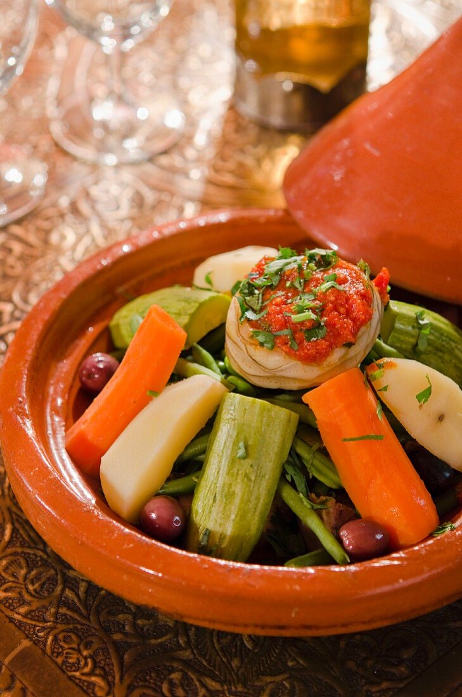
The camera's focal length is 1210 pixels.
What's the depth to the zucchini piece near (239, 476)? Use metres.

Approximately 0.568 metres

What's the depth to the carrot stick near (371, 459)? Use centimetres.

Approximately 56.7 centimetres

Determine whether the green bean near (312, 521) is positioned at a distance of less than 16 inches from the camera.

No

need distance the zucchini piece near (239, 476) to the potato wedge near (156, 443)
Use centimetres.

Approximately 4.6 centimetres

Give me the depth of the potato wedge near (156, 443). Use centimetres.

Approximately 58.5 centimetres

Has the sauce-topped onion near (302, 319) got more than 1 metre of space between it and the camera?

No

